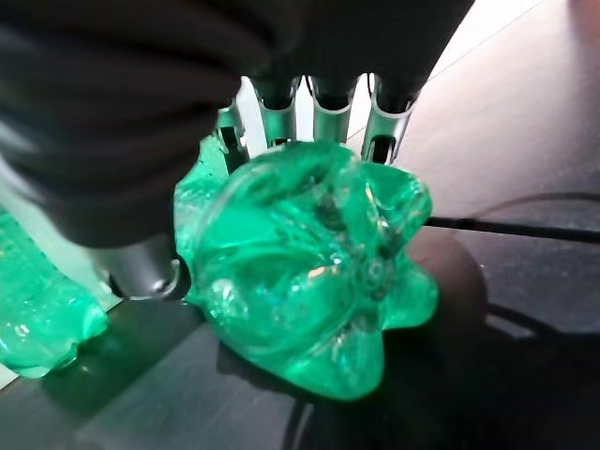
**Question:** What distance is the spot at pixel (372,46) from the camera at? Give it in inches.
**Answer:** About 2.7 in from the camera.

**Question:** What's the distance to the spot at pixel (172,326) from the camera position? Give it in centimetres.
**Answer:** It's roughly 18.6 cm from the lens.

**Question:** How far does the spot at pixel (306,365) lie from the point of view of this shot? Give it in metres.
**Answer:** Approximately 0.080 m.

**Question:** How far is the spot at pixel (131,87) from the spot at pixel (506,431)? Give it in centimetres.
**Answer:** roughly 10.8 cm

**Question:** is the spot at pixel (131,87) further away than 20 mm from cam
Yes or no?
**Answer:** yes

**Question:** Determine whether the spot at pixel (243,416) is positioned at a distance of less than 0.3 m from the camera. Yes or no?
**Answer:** yes

